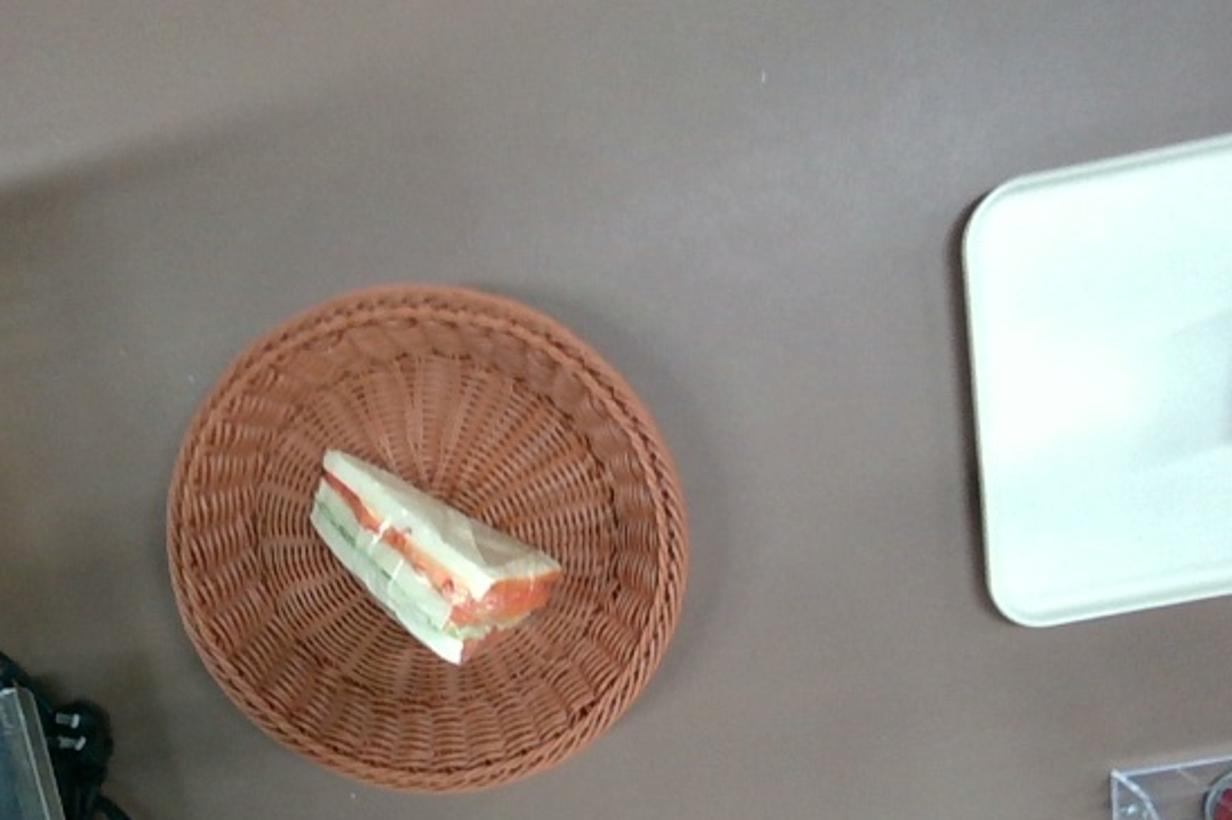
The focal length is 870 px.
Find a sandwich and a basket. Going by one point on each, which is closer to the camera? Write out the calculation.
Sandwich: at (430, 560), depth ~ 46.8 cm
Basket: at (264, 639), depth ~ 53.4 cm
Depths: 46.8 < 53.4
Closer: sandwich
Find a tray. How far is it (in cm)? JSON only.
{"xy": [1093, 436], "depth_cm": 51.6}
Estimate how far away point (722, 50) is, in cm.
48.3
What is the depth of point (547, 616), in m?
0.540
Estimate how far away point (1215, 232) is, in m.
0.494
